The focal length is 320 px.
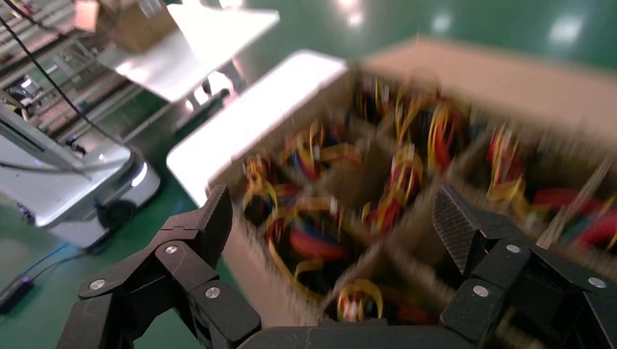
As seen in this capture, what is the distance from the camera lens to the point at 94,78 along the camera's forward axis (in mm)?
2030

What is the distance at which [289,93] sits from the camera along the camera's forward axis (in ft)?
3.040

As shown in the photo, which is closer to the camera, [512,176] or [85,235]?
[512,176]

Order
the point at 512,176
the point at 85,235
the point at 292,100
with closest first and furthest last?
1. the point at 512,176
2. the point at 292,100
3. the point at 85,235

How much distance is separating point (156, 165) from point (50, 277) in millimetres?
816

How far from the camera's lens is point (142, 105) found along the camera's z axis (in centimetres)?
262.0

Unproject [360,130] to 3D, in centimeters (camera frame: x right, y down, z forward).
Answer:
(5.7, -5.4, 36.5)

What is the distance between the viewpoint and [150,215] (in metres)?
1.748

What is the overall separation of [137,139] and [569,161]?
2.552 meters

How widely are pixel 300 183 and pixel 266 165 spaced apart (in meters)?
0.044

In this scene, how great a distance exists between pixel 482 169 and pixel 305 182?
0.181 m

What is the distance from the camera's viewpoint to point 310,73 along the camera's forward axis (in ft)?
3.187

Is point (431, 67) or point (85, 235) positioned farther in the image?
point (85, 235)

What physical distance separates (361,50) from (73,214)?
1.899 metres

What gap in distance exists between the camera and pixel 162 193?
183.5 centimetres

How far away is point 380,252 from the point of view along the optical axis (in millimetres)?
271

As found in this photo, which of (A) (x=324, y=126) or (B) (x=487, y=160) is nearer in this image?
(B) (x=487, y=160)

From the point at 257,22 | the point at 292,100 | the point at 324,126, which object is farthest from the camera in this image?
the point at 257,22

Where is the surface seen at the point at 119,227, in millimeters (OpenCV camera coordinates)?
(-1071, 283, 1762)

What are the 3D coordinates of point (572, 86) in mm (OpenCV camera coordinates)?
(288, -101, 345)

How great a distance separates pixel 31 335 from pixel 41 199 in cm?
63.7

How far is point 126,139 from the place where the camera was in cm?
216.5

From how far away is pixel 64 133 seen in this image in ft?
6.162
